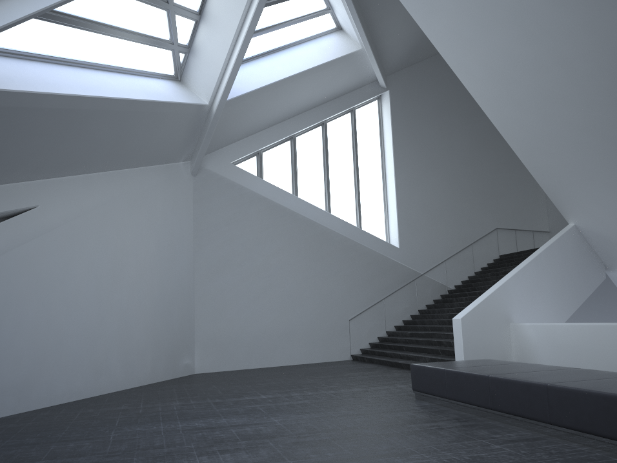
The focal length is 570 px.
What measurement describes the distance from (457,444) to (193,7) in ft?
36.8

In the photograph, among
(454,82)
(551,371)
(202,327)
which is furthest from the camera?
(454,82)

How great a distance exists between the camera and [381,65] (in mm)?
20004

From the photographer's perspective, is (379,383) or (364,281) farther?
(364,281)

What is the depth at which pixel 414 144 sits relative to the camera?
21.3 meters

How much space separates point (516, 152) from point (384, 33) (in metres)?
6.36

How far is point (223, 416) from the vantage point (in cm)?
849

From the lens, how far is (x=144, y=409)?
31.2ft

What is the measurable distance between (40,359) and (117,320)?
2.40 meters

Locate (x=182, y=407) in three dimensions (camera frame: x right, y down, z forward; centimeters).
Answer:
(-212, 296, 964)

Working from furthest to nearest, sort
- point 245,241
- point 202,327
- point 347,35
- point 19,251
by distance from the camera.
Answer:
point 347,35, point 245,241, point 202,327, point 19,251

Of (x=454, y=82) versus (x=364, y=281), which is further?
(x=454, y=82)

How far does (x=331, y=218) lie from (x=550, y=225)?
37.3ft

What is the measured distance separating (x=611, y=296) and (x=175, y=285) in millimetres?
16246

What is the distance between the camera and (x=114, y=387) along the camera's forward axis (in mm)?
12238

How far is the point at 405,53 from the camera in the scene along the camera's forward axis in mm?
20697

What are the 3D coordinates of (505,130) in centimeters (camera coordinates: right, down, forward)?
(491, -253, 1427)

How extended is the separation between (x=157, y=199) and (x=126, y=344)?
378cm

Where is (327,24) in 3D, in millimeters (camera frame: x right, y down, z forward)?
(596, -6477, 17902)

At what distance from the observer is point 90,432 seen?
25.2ft

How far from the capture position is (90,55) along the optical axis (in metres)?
11.4

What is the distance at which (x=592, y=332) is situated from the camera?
35.3ft

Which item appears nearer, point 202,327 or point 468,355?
point 468,355
